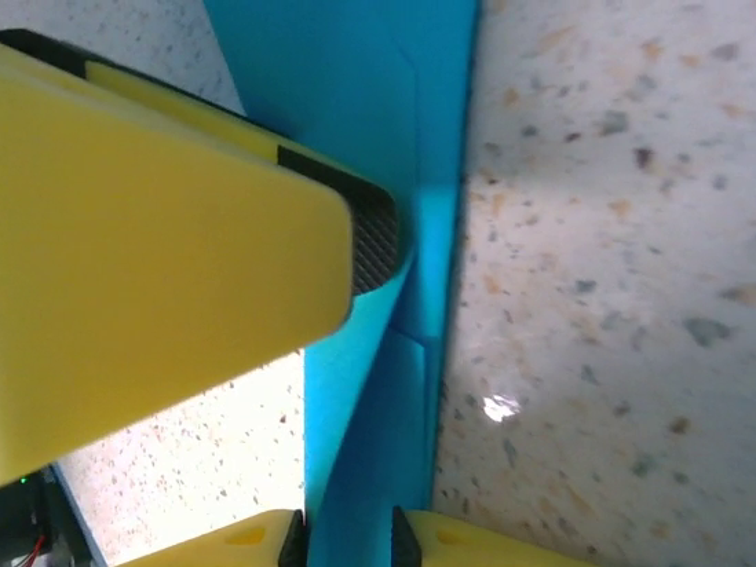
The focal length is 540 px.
* **gripper tip distance to the blue paper seen at (361, 79) (mm):** 80
